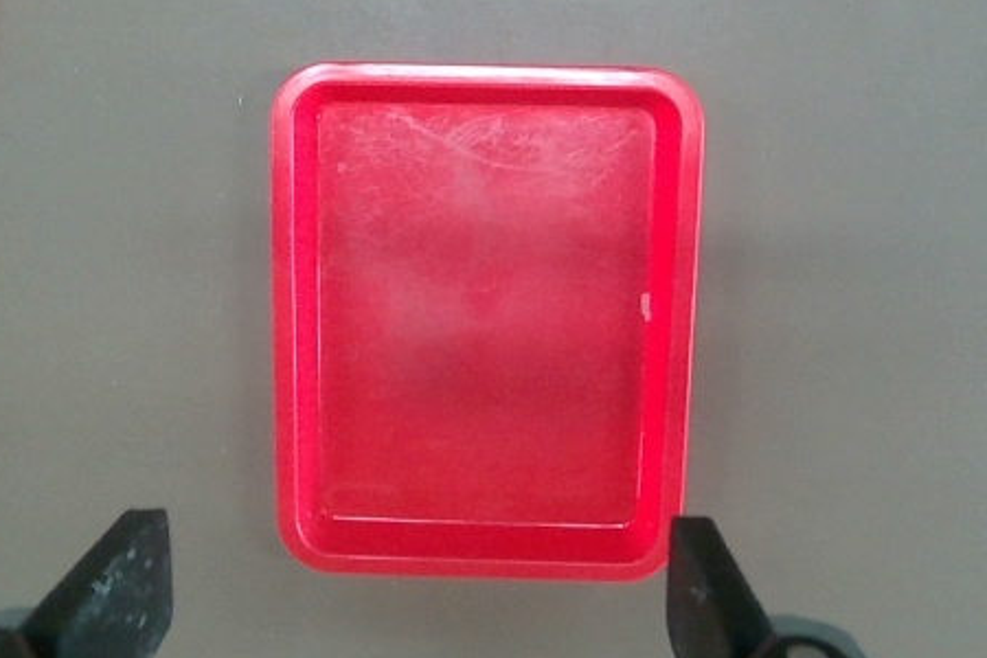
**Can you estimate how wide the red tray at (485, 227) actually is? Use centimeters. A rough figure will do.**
27

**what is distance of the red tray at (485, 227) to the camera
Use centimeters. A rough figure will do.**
56

